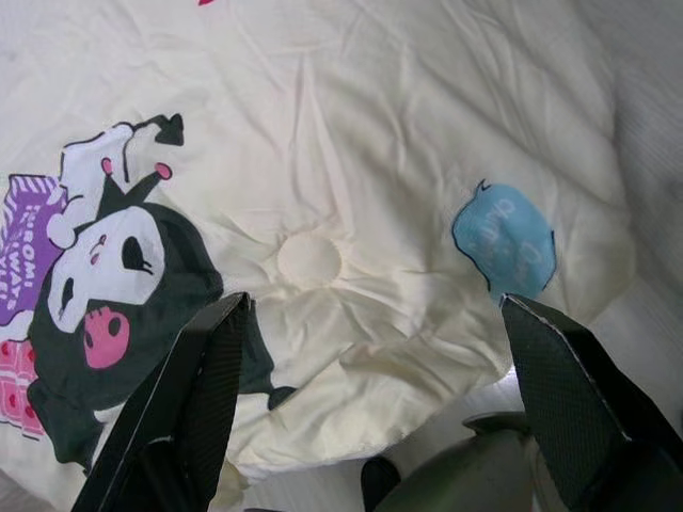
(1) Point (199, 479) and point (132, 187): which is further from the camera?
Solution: Point (132, 187)
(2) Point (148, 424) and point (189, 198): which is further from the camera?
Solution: Point (189, 198)
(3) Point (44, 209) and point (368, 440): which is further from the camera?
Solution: Point (44, 209)
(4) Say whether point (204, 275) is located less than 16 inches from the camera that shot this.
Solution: Yep
